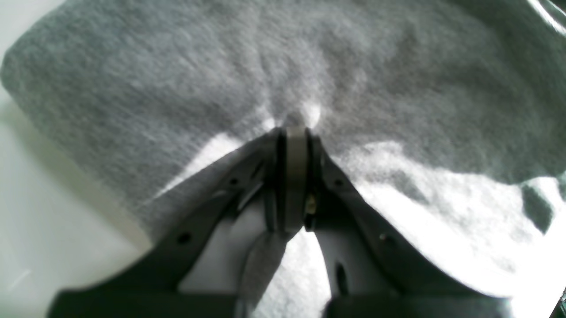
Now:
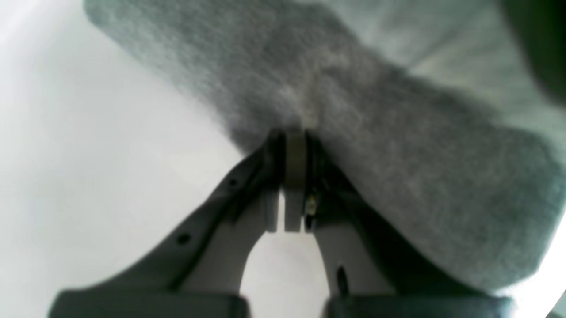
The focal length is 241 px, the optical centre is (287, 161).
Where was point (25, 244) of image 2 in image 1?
out of view
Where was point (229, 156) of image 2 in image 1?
hidden
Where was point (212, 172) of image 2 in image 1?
hidden
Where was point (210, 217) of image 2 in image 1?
on the gripper
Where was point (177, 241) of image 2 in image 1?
on the gripper
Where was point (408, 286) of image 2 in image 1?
on the gripper
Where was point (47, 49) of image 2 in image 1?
out of view
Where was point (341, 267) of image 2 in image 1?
on the gripper
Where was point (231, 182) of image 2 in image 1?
on the gripper
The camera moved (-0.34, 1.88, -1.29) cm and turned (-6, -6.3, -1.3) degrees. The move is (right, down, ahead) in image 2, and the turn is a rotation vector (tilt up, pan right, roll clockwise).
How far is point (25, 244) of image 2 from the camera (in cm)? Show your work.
In image 1: out of view, so can't triangulate
Estimated depth ≈ 11.5 cm
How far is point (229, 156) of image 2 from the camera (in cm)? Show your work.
In image 1: hidden, so can't triangulate
Estimated depth ≈ 12.0 cm
